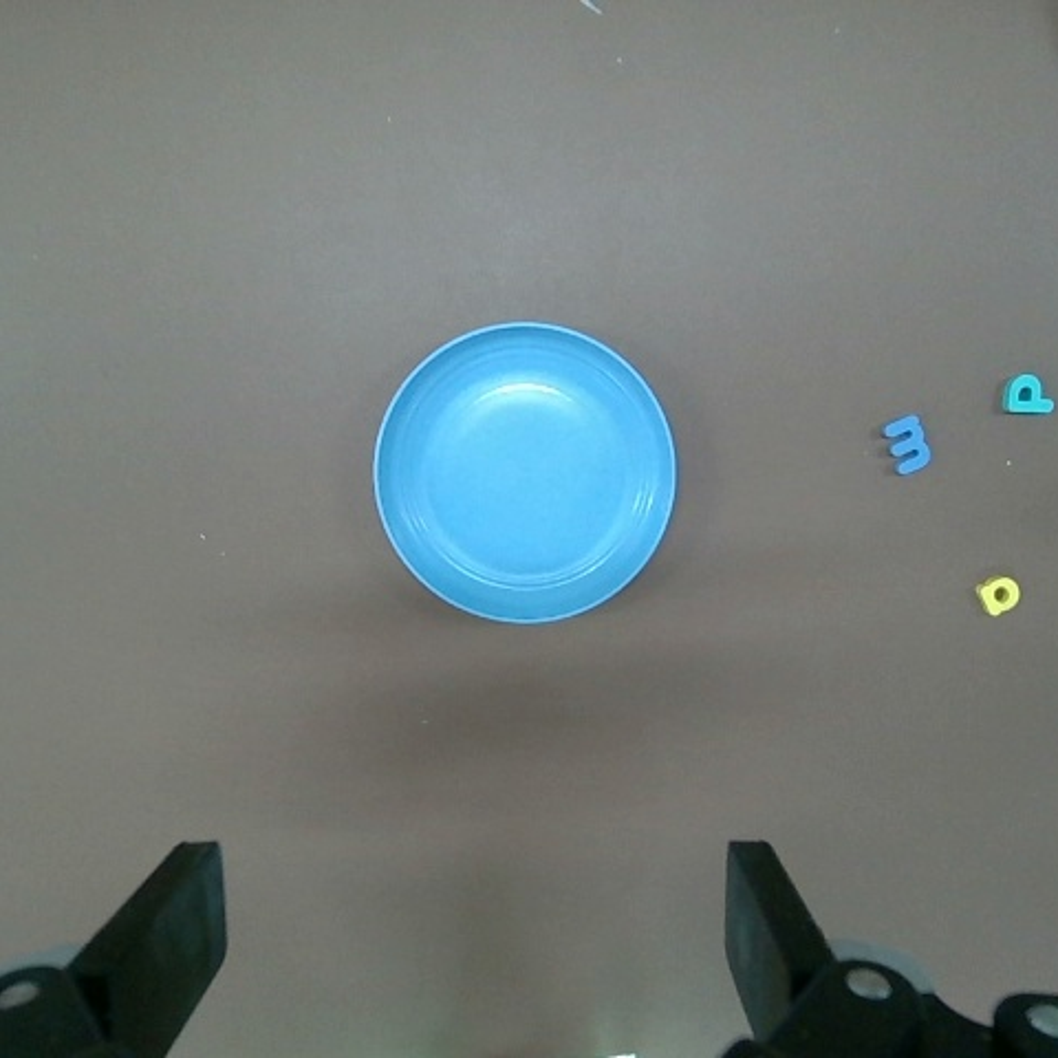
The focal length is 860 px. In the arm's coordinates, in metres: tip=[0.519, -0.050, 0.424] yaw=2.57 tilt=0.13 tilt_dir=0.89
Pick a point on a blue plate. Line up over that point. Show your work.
Blue plate: at (527, 457)
Spot straight below the gripper: (524, 497)
Error right in the picture: about 0.003 m
Error up in the picture: about 0.026 m
Picture right, in the arm's axes = (cos(yaw), sin(yaw)) = (cos(2.57), sin(2.57)) = (-0.841, 0.541)
Picture up, in the arm's axes = (-sin(yaw), cos(yaw)) = (-0.541, -0.841)
Move = error right * picture right + error up * picture up = 0.003 * (-0.841, 0.541) + 0.026 * (-0.541, -0.841) = (-0.017, -0.020) m
New position = tip + move = (0.519, -0.050) + (-0.017, -0.020) = (0.502, -0.070) m
Length of the move = sqrt((-0.017)^2 + (-0.020)^2) = 0.026 m
Lined up already (within 0.02 m)? 0.026 >= 0.02, so no
